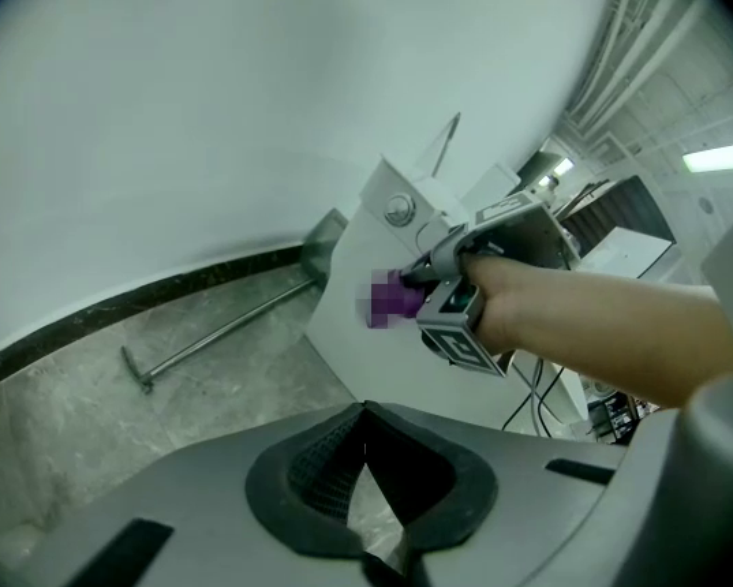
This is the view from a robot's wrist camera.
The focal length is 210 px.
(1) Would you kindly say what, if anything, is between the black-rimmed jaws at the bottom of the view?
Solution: Nothing appears to be held between those jaws; the floor shows through the gap.
(2) Which one's nearer, the surface at 194,427 or the metal bar at 206,340?
Solution: The surface at 194,427, it seems.
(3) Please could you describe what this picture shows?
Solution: A wide-angle indoor view shows a bare arm with a handheld device holding a purple object against a white surface, with a pale wall, a tiled floor and a long-handled tool to the left.
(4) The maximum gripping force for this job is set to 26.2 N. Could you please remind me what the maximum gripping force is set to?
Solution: 26.2 N
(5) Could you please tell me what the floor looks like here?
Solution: Grey, marble-like tiles
